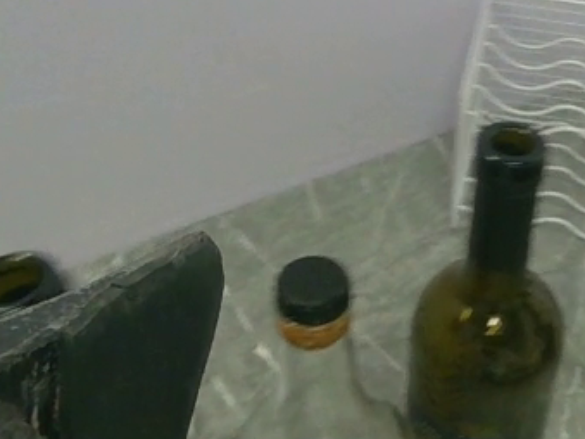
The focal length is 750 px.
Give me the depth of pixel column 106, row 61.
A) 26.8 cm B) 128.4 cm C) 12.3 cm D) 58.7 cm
D)
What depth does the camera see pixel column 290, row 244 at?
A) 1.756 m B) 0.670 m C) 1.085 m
B)
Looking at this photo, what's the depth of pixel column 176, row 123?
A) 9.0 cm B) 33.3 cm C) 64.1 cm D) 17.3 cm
C)
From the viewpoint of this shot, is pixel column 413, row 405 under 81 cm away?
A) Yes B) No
A)
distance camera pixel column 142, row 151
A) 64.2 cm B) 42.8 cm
A)
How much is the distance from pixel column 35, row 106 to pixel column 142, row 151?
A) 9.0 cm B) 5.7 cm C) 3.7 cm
A)
